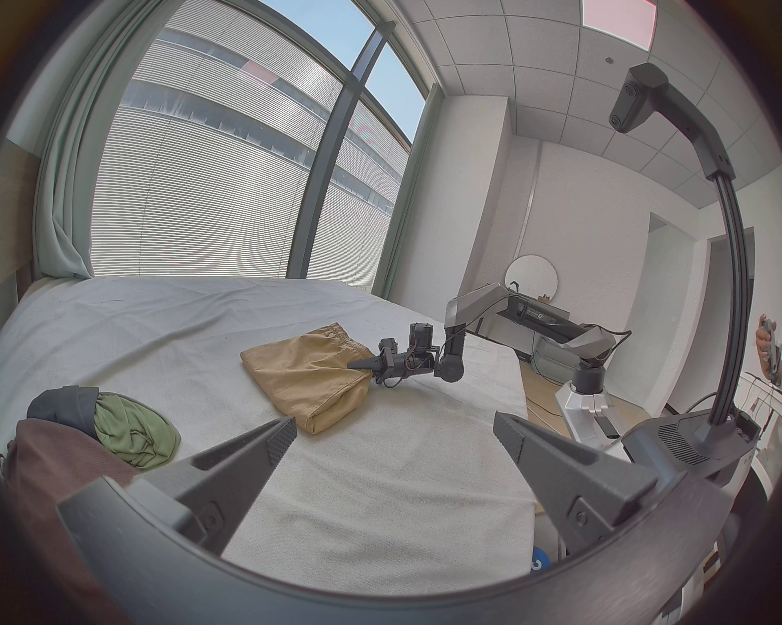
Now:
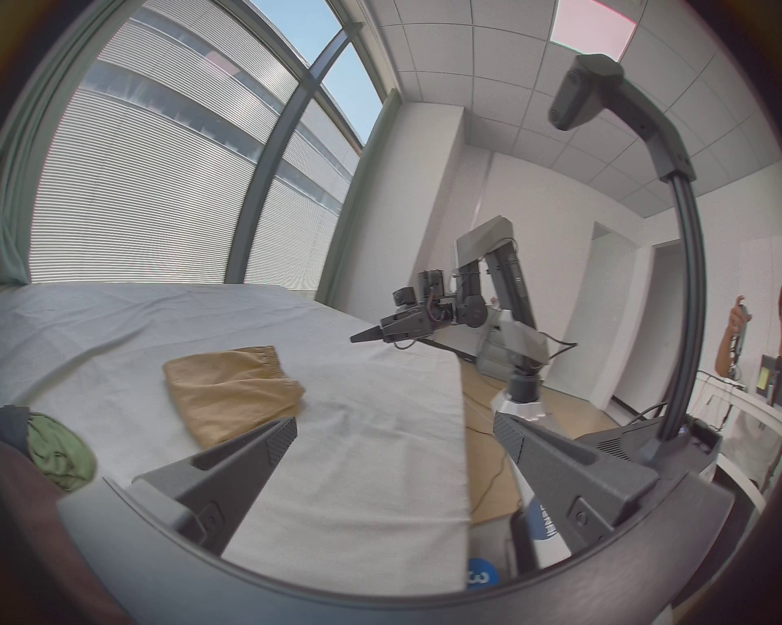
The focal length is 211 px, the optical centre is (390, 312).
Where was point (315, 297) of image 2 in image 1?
[371, 292]
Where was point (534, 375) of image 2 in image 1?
[599, 367]
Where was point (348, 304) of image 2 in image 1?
[403, 298]
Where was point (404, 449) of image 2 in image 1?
[476, 433]
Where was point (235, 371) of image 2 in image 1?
[317, 355]
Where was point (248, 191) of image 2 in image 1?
[306, 192]
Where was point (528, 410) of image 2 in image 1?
[592, 402]
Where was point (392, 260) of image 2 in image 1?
[446, 255]
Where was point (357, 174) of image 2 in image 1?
[407, 171]
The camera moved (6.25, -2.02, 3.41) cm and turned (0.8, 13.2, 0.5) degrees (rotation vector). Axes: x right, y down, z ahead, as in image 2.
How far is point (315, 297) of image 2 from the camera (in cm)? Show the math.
Match in image 1: (371, 292)
Lens distortion: small
With the camera's turn undone = (371, 292) rotated by (-0.8, -13.2, -0.5) degrees = (320, 294)
Parallax in x = 320 - 315 = 5 px, too small to triangulate
Depth by eye: about 210.1 cm
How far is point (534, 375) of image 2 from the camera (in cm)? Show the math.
Match in image 1: (599, 367)
Lens distortion: too large to triangulate
Depth by eye: about 43.4 cm
